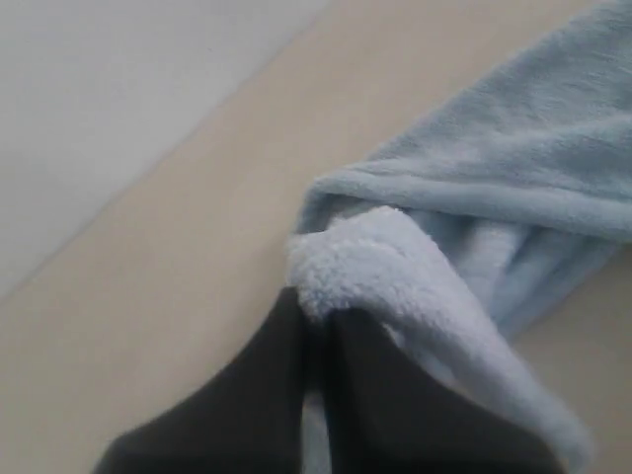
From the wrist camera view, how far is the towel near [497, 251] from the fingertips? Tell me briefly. My estimate: 189 millimetres.
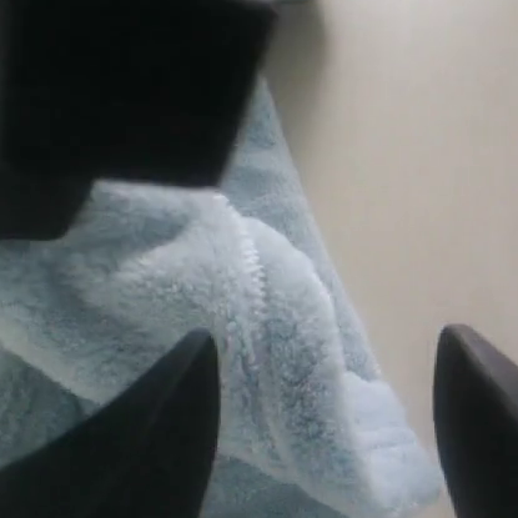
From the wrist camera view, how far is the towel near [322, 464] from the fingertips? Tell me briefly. My estimate: 59 millimetres.
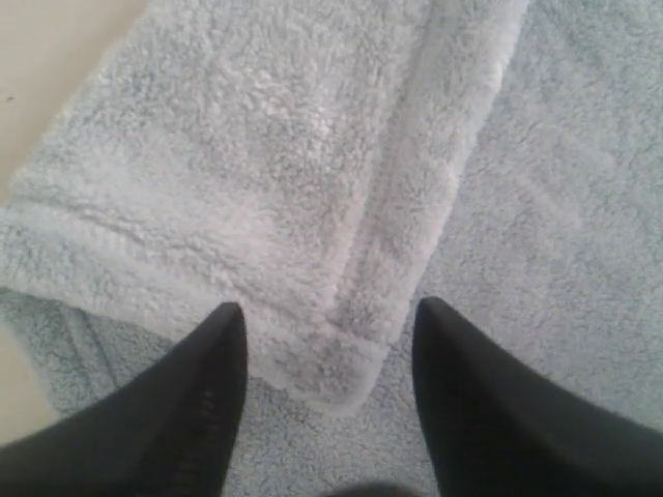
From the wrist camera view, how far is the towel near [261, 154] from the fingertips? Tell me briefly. My estimate: 61 millimetres.
